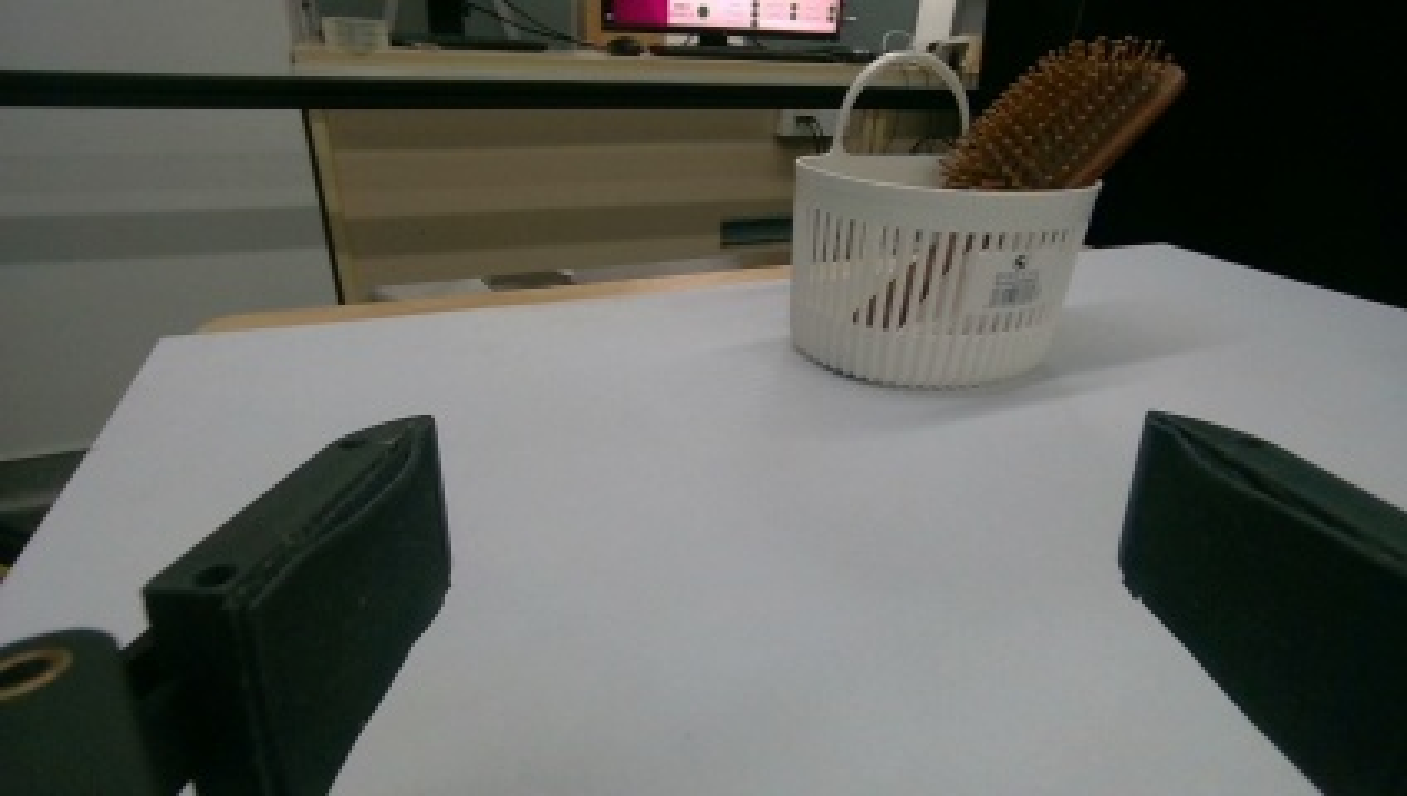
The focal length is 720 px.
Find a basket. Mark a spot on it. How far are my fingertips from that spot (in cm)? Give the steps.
Where the fingertips would meet: pixel (766, 445), depth ≈ 11.4 cm
Basket: pixel (930, 266), depth ≈ 33.7 cm
Forward = object depth − fingertip depth = 33.7 − 11.4 = 22.3 cm
Right of the fingertips ≈ 9.6 cm
Down from the fingertips ≈ -6.9 cm
Distance = √(forward² + right² + down²) = √(22.3² + 9.6² + (-6.9)²) = 25.2 cm
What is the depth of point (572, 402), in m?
0.34
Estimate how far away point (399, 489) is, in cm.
7.8
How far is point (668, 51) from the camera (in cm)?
166.5
